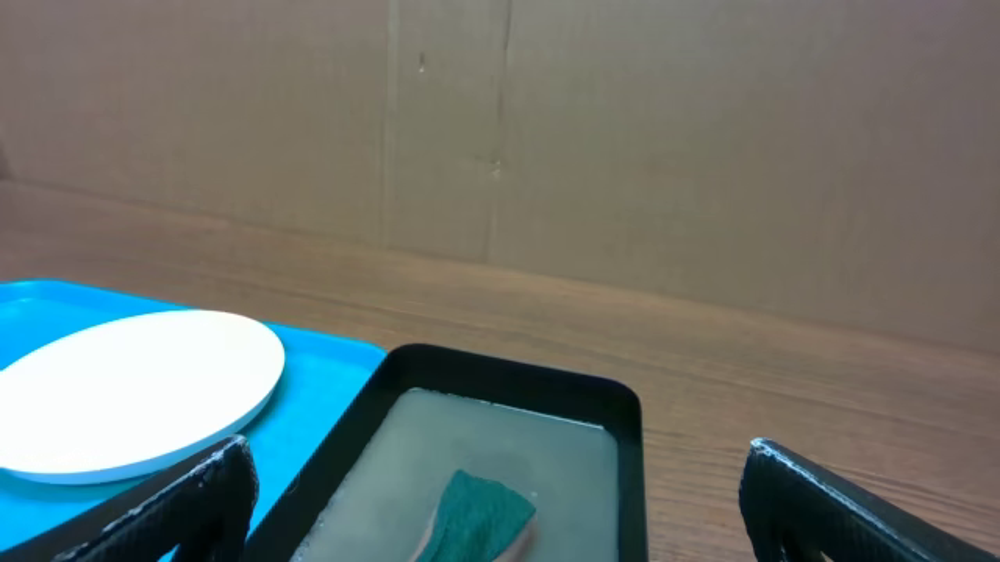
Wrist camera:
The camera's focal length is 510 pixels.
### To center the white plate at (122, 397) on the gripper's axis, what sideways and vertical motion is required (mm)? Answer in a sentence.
Aligning the claw with the white plate at (122, 397) in the gripper's frame takes 270 mm to the left and 157 mm down.

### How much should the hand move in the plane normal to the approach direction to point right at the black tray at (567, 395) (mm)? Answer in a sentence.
To center the black tray at (567, 395) on the tool axis, the gripper moves 53 mm to the right and 167 mm down.

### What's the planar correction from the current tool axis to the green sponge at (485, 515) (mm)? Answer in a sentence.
To line the gripper up with the green sponge at (485, 515) in its own frame, it should move 7 mm to the left and 176 mm down.

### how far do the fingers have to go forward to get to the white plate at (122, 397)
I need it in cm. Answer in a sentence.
The approach-axis offset between the TCP and the white plate at (122, 397) is 22.0 cm.

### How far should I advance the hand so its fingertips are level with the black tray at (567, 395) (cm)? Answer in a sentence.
The black tray at (567, 395) lies ahead of the gripper tips, along the gripper axis, by 23.9 cm.

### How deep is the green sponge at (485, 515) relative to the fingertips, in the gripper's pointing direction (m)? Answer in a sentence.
Along the gripper's pointing direction, the green sponge at (485, 515) lies ahead of the fingertips by 0.138 m.

